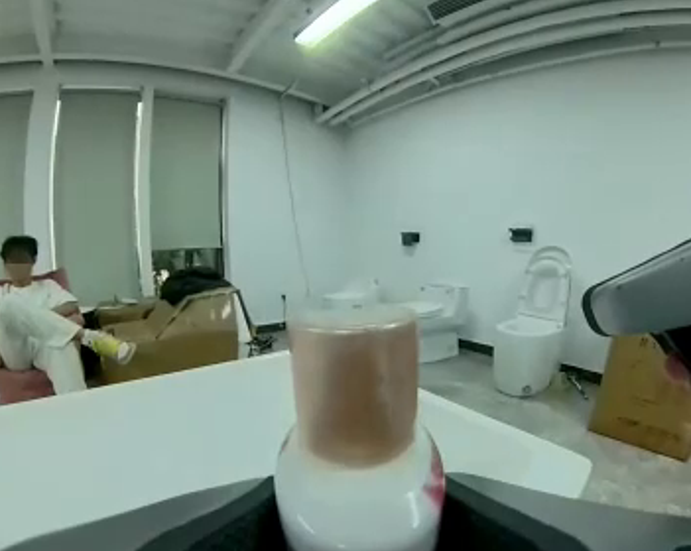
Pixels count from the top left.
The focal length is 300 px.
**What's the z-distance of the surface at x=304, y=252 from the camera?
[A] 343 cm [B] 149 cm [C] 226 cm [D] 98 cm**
[A]

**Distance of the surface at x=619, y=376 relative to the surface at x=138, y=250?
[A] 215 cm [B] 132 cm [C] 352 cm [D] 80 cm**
[C]

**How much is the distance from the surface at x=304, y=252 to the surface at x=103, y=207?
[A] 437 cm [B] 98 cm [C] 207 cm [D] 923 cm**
[C]

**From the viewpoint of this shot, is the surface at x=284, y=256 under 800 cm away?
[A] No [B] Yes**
[B]

